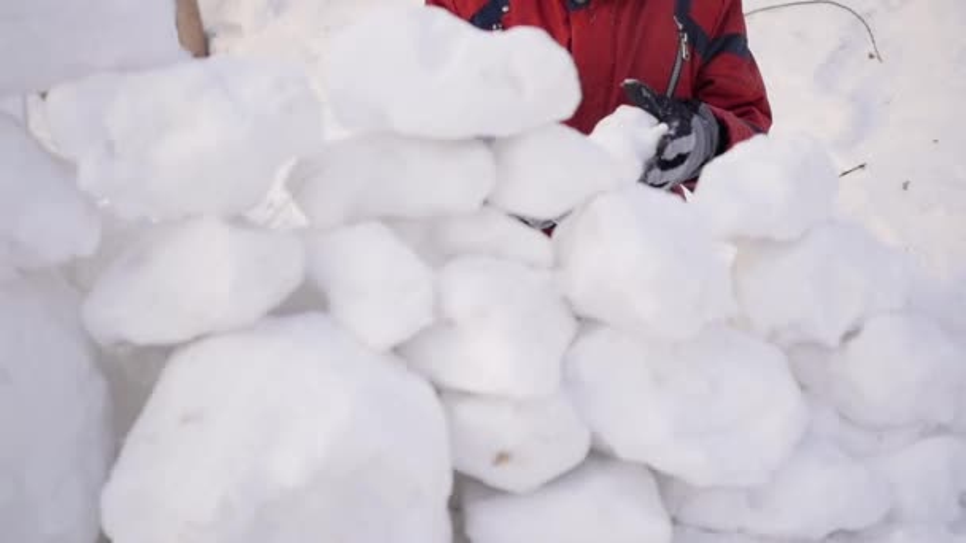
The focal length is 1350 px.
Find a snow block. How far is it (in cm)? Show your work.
Pixel: (447, 77)
Opposite edges: (326, 70), (577, 86)
Size in the image = √((577 - 326)² + (86 - 70)²) = 252 px
True size ≈ 35.3 cm
Depth = focal length · true size / size in the image = 1350 · 35.3 / 252 = 189.1 cm
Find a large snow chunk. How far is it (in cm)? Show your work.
Pixel: (185, 134)
Opposite edges: (57, 146), (321, 124)
Size in the image = √((321 - 57)² + (146 - 124)²) = 265 px
True size ≈ 35.7 cm
Depth = focal length · true size / size in the image = 1350 · 35.7 / 265 = 181.9 cm
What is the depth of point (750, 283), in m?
2.11
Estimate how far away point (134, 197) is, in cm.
181.2
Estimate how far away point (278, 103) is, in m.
1.83
